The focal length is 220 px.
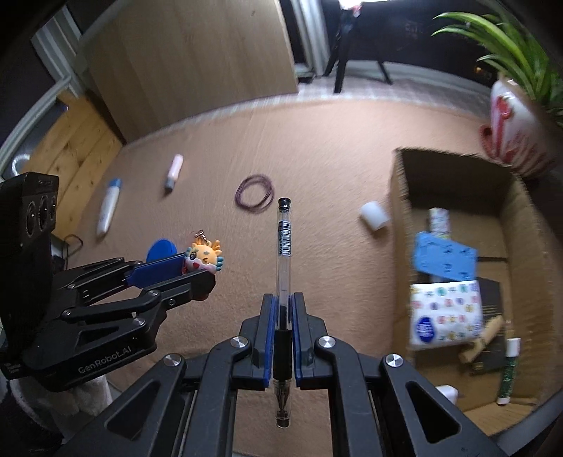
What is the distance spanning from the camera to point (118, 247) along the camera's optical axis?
30.6cm

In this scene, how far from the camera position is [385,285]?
0.613 feet

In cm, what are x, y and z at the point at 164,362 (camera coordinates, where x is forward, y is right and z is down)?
(6.1, -4.2, 4.2)

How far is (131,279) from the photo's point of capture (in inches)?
5.49

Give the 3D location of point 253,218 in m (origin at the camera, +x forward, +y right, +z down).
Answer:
(0.255, -0.034, -0.030)

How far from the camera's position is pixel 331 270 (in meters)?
0.21

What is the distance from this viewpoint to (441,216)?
17.6cm

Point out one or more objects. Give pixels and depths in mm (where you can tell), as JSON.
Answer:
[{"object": "toy", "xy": [204, 258], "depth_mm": 154}, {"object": "white cap", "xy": [375, 214], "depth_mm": 207}, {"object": "open cardboard box", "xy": [399, 218]}, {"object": "white-and-blue tube", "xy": [108, 206], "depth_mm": 339}, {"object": "clear pen", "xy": [284, 239]}]

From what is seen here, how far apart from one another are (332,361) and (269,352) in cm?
2.4

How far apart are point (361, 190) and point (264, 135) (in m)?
0.19

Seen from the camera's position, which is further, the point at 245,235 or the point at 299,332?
the point at 245,235

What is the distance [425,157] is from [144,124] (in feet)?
2.19

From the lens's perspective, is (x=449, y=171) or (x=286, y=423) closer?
(x=286, y=423)

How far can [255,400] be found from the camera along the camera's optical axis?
0.17 m

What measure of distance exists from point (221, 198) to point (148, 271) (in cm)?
15.9

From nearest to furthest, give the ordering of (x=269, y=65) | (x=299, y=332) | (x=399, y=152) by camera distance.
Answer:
(x=299, y=332) → (x=399, y=152) → (x=269, y=65)

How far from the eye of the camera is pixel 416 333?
0.13 meters

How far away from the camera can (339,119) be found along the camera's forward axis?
30.3 centimetres
